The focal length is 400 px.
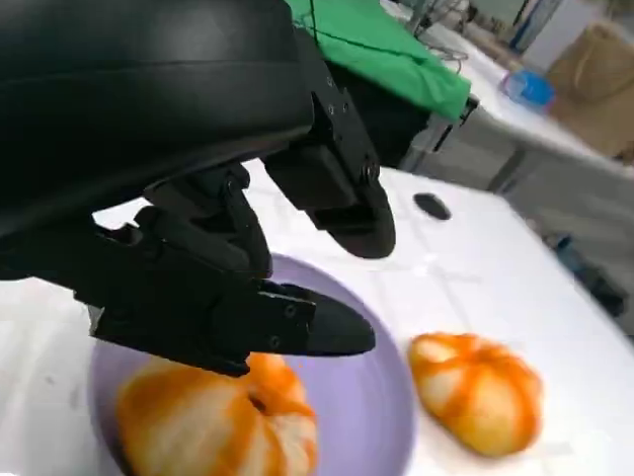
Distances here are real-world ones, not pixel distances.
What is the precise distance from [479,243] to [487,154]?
8.418 ft

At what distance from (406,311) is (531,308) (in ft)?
0.61

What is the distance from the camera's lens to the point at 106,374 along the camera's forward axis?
21.2 centimetres

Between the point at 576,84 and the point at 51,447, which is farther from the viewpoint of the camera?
the point at 576,84

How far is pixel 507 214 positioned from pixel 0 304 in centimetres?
64.5

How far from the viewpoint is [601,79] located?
3.280 ft

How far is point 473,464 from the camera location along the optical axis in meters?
0.27

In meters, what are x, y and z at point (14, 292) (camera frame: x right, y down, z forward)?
(-0.187, 0.034, 0.246)

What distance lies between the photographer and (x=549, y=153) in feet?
3.11

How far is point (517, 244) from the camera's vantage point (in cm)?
56.8

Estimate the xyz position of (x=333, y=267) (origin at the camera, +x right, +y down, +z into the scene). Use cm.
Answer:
(1.6, 2.8, 37.8)

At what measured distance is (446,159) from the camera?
2406 millimetres

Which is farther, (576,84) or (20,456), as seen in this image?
(576,84)

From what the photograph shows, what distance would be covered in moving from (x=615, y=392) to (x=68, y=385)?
1.577 ft

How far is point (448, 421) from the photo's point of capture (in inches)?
10.68

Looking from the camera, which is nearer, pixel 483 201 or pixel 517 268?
pixel 517 268

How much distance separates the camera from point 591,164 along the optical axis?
97.9 cm
